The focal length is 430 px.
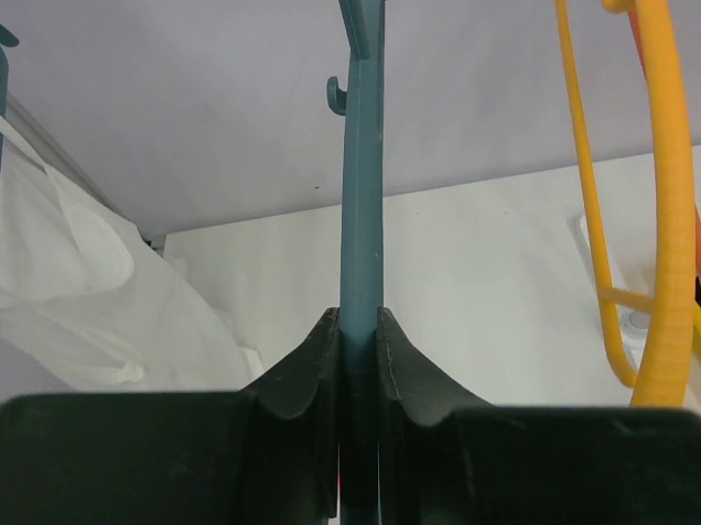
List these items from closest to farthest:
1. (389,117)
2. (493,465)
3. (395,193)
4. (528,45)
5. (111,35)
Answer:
(493,465) → (111,35) → (528,45) → (389,117) → (395,193)

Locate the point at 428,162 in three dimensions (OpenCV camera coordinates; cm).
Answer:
(12.4, -16.0, 68.8)

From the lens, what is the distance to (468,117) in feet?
2.032

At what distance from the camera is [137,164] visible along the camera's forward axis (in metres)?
0.639

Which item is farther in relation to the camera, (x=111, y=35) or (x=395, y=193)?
(x=395, y=193)

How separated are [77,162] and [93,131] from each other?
71 mm

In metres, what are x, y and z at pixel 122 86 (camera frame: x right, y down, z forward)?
(-0.283, -0.219, 0.534)

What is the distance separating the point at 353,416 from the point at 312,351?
0.023 metres

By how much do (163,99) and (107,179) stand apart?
18.9 centimetres

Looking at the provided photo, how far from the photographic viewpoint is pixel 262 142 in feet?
2.053

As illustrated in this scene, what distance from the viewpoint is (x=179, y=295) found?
45.2 centimetres

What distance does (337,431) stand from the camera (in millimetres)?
105

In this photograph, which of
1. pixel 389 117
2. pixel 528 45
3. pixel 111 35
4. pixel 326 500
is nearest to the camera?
pixel 326 500

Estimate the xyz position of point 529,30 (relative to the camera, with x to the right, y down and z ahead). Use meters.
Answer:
(0.217, -0.283, 0.516)

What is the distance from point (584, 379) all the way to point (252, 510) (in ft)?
1.939

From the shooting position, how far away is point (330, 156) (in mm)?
662

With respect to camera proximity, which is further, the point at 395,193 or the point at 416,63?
the point at 395,193

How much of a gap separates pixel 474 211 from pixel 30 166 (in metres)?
0.576

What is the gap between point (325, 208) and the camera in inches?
29.25

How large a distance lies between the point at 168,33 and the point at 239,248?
0.337 meters

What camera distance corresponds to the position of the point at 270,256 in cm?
70.6

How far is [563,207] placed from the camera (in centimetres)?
67.2

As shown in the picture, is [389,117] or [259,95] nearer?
[259,95]
